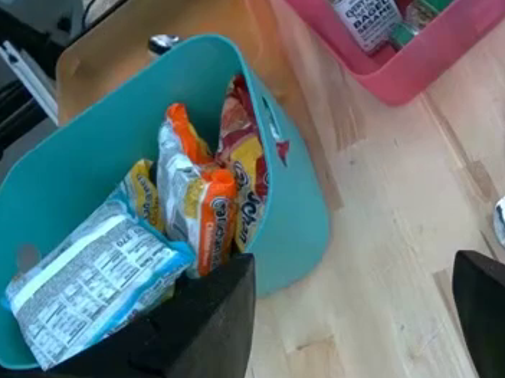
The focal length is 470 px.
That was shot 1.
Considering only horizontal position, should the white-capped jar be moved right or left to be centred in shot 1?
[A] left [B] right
A
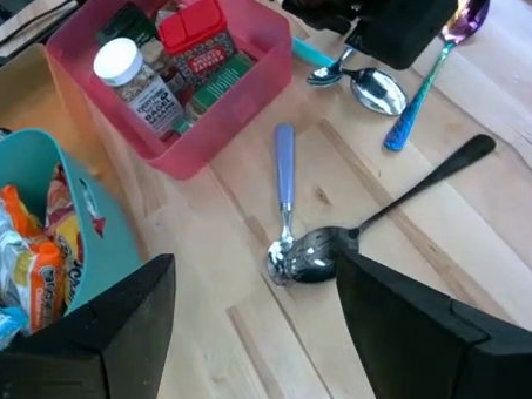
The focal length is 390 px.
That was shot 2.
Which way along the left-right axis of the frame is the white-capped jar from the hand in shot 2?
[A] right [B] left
B
